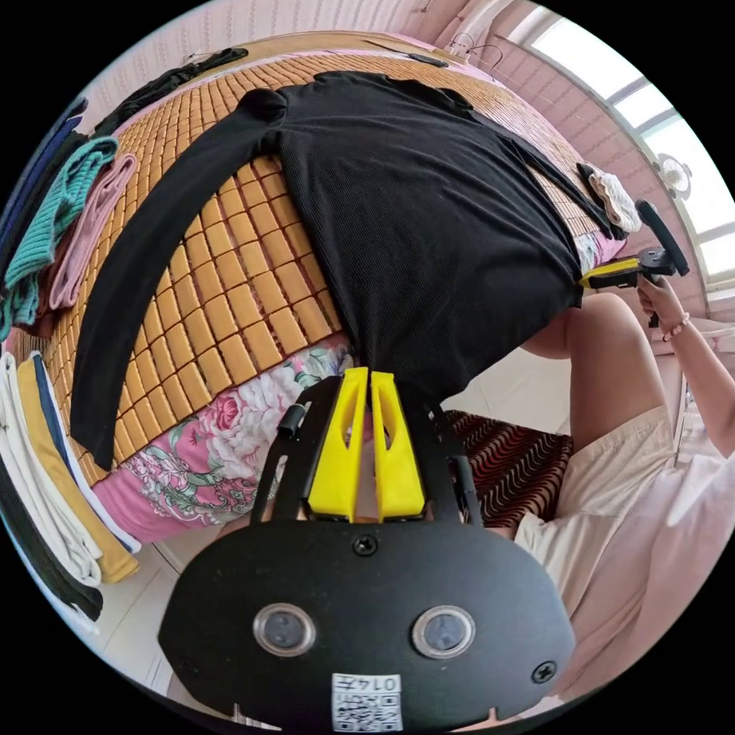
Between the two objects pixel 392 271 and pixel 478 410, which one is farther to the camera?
pixel 478 410

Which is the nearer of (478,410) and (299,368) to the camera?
(299,368)

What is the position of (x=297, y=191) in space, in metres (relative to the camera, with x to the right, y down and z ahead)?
(-0.090, -0.223, 0.225)

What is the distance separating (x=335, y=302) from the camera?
9.46 inches

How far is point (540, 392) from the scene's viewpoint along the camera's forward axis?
1.179m

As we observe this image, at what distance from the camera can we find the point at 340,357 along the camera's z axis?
0.242 meters

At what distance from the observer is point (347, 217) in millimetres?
239

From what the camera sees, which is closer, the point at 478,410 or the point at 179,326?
the point at 179,326

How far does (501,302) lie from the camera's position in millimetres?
286

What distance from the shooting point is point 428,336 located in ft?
0.849

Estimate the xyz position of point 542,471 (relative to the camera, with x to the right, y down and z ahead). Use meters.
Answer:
(0.360, 0.214, 0.349)

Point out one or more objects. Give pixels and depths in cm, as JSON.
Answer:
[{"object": "woven bamboo mat", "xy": [228, 298], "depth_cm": 21.7}, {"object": "black long sleeve shirt", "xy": [411, 217], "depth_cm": 24.6}]

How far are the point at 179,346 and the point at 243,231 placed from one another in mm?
158

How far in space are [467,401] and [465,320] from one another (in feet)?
2.897

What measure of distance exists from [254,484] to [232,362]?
144 millimetres

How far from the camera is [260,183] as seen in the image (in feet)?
0.745

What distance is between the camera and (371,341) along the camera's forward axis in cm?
24.0

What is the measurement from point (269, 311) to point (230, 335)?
0.050 meters
